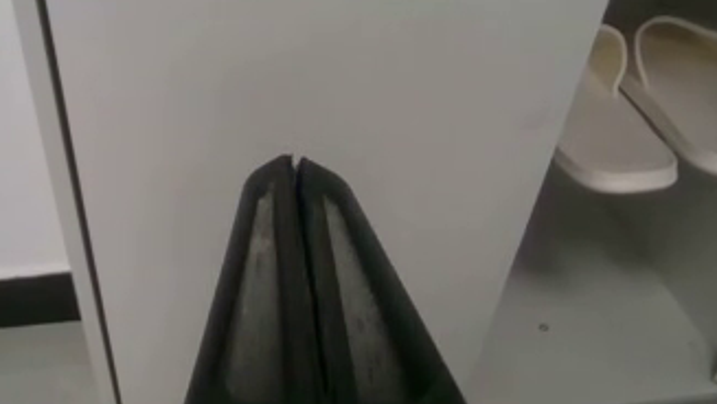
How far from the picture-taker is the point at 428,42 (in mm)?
303

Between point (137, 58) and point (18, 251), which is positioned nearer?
point (137, 58)

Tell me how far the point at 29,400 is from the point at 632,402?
0.529m

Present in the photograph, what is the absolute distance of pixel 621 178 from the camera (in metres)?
0.429

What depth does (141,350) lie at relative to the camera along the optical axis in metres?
0.374

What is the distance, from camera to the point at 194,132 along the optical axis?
0.966 ft

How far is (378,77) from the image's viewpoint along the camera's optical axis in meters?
0.306

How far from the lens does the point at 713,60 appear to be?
53.0 cm

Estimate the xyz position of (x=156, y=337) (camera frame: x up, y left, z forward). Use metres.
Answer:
(-0.072, 0.107, 0.371)

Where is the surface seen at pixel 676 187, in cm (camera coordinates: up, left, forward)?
(1.2, -26.6, 66.7)

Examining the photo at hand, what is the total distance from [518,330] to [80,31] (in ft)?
1.557

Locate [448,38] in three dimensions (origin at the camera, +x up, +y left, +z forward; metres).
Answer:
(0.067, -0.035, 0.305)

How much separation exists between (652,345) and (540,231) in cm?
13.7

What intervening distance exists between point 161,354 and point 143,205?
0.109 meters

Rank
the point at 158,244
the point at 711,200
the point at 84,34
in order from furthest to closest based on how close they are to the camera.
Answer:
the point at 711,200
the point at 158,244
the point at 84,34

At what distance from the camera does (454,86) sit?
323 millimetres

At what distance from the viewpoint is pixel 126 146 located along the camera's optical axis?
0.943ft

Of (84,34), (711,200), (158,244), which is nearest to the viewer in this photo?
(84,34)

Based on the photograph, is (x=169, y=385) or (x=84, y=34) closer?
(x=84, y=34)

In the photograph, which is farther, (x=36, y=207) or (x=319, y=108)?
(x=36, y=207)

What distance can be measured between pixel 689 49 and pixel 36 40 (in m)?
0.441

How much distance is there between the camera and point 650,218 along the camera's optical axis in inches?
27.73

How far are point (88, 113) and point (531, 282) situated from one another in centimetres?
48.3
